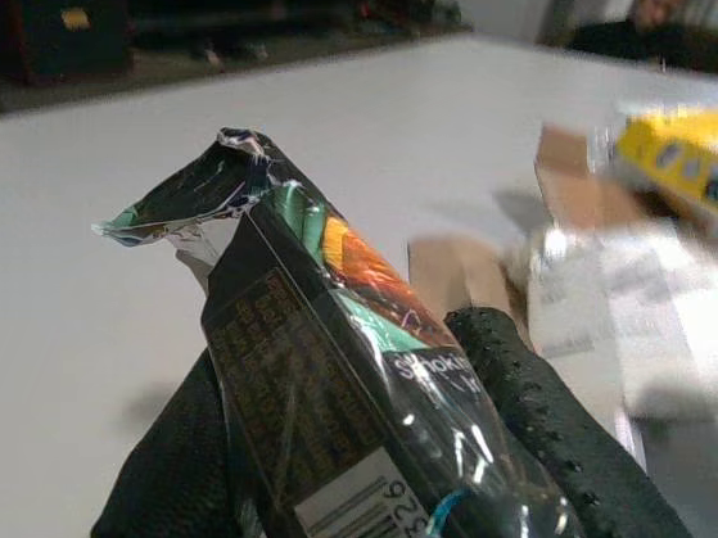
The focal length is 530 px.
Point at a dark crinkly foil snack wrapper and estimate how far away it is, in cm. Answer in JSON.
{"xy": [385, 475], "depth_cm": 5.6}
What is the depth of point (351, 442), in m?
0.06
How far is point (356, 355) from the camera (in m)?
0.06
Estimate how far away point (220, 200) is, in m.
0.08
